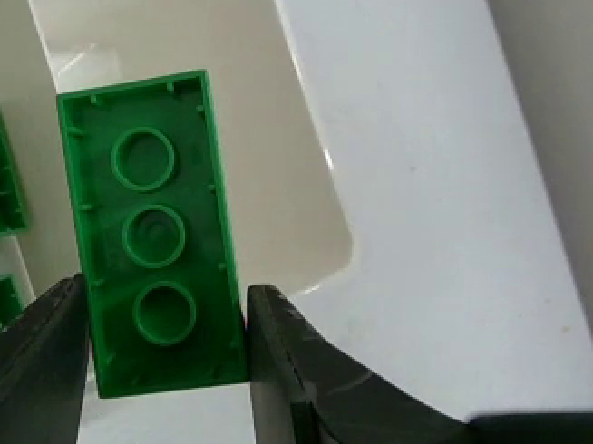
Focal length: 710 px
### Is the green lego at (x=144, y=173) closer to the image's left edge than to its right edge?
yes

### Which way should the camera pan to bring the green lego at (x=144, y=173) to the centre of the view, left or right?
left

